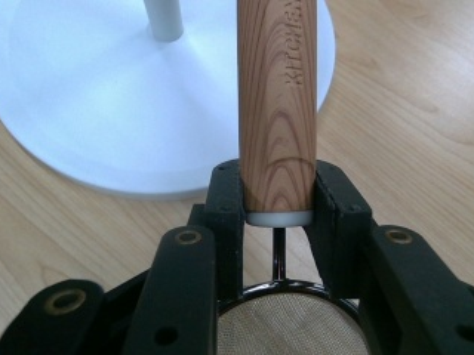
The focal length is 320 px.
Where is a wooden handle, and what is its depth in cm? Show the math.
Pixel: (276, 21)
Edge pixels: (239, 110), (314, 110)
Size in the image = 314 − 239 = 75 px
Real size ≈ 2.2 cm
Distance = focal length × real size ÷ size in the image = 320 × 2.2 ÷ 75 = 9.4 cm
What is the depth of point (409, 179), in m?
0.191
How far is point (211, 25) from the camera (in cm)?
20.1
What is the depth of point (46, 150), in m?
0.165
